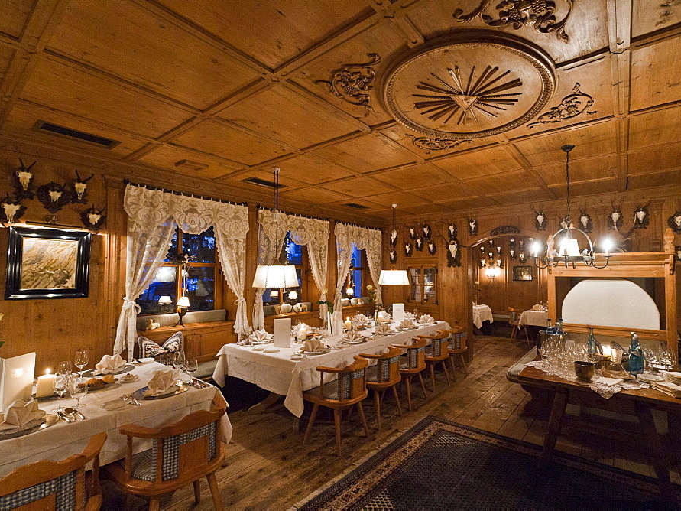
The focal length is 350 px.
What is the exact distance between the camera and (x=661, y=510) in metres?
2.48

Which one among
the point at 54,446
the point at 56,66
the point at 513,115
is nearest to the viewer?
the point at 54,446

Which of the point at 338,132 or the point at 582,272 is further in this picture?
the point at 582,272

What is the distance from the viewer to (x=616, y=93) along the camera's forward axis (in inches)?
99.0

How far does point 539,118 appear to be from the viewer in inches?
116

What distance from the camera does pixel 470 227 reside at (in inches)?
269

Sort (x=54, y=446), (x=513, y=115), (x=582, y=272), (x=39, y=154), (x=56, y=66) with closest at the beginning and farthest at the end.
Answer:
(x=54, y=446)
(x=56, y=66)
(x=513, y=115)
(x=39, y=154)
(x=582, y=272)

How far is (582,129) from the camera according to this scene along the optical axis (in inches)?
125

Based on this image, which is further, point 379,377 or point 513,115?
point 379,377

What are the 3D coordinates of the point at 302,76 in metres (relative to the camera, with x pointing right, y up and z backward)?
(-0.25, 1.18, -2.30)

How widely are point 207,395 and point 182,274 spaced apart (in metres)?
3.10

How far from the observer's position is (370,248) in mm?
7908

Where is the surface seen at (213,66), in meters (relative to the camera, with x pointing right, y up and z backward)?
(-0.79, 1.17, -2.18)

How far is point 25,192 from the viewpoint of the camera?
3415 mm

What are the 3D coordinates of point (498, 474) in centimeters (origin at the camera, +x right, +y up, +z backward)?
(130, -180, -291)

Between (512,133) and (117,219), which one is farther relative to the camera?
(117,219)

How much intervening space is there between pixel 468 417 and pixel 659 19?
150 inches

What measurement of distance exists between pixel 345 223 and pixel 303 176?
8.83 ft

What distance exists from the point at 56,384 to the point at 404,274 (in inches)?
152

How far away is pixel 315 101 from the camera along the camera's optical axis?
262cm

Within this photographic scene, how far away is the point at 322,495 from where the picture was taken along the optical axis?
2595 mm

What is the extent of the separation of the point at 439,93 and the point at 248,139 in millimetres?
1816

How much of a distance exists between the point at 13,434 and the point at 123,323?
250 centimetres
